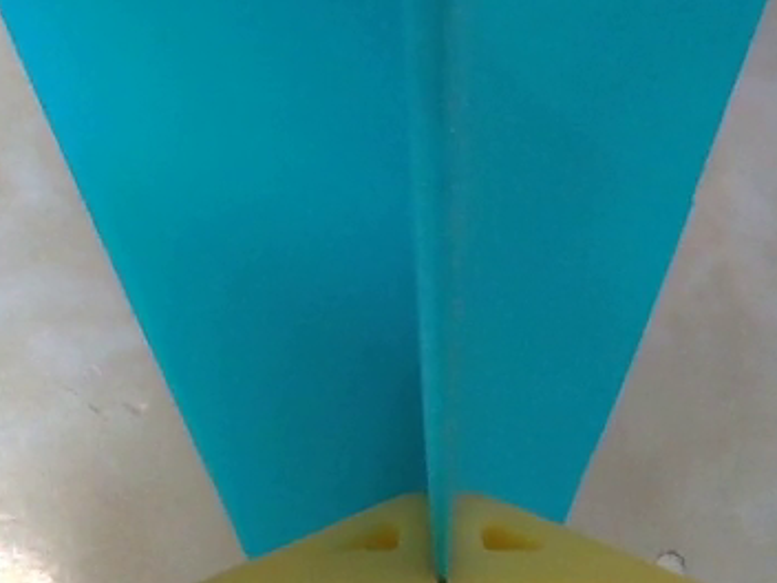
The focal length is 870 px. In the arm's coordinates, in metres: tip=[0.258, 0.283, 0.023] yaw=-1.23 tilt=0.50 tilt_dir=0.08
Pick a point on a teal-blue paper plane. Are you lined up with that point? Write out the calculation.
Teal-blue paper plane: at (277, 71)
Where the gripper would land: (419, 501)
Gap right in the picture ≈ -0.017 m
Gap up in the picture ≈ 0.053 m
Picture right, in the arm's axes = (cos(yaw), sin(yaw)) = (cos(-1.23), sin(-1.23)) = (0.334, -0.942)
Picture up, in the arm's axes = (-sin(yaw), cos(yaw)) = (0.942, 0.334)
Move = gap right × picture right + gap up × picture up = -0.017 × (0.334, -0.942) + 0.053 × (0.942, 0.334) = (0.044, 0.034) m
Goal = tip + move = (0.258, 0.283) + (0.044, 0.034) = (0.302, 0.317) m
Length of the move = √(0.044² + 0.034²) = 0.056 m
Lined up (within 0.02 m)? 0.056 ≥ 0.02, so no
